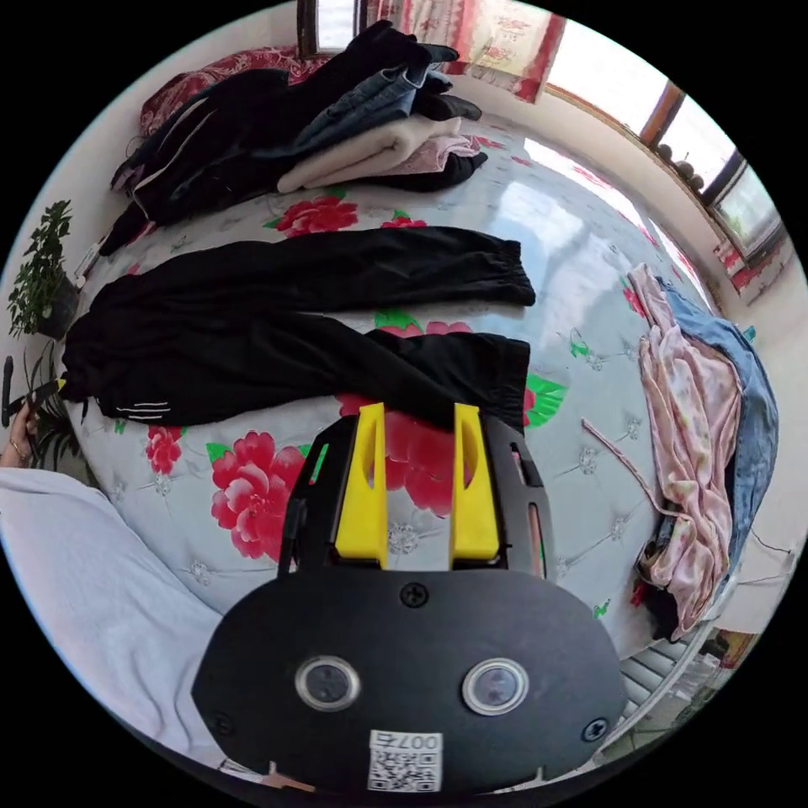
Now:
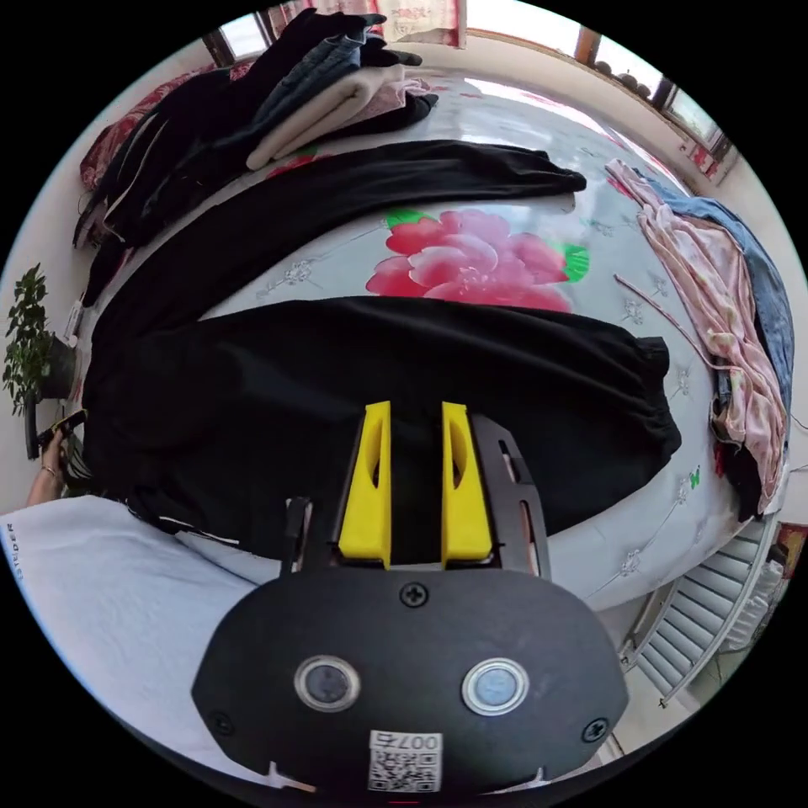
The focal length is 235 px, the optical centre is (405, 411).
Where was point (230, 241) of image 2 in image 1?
[230, 285]
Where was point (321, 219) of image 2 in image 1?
[315, 295]
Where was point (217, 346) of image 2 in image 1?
[199, 398]
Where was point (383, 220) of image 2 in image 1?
[372, 317]
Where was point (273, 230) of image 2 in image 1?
[271, 290]
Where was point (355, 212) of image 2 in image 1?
[348, 300]
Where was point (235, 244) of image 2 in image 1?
[234, 290]
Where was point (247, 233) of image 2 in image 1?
[248, 283]
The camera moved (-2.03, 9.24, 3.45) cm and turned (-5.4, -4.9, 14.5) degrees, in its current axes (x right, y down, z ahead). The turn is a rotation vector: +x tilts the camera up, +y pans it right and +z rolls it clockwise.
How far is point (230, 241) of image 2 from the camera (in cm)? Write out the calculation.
Same point in image 1: (230, 285)
Lens distortion: too large to triangulate
Depth by eye ≈ 20.7 cm
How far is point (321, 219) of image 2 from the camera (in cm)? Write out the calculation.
Same point in image 1: (315, 295)
Lens distortion: too large to triangulate
Depth by eye ≈ 21.0 cm
